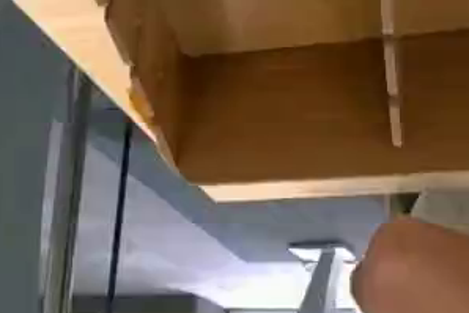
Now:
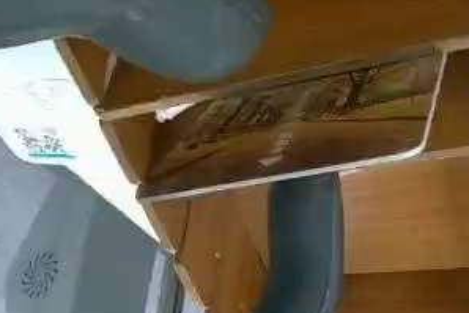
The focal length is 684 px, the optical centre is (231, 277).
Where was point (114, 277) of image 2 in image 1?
[11, 134]
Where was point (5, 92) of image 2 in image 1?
out of view
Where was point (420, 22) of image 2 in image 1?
out of view
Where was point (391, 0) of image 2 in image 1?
out of view
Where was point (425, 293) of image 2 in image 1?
[313, 64]
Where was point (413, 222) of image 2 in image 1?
out of view
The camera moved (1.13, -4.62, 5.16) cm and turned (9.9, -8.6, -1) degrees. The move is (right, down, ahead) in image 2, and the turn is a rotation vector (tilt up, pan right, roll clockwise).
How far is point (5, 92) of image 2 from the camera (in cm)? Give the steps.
Same point in image 1: out of view, so can't triangulate
Estimated depth ≈ 27.6 cm
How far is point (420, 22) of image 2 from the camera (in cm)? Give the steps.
Same point in image 1: out of view, so can't triangulate
Estimated depth ≈ 14.3 cm
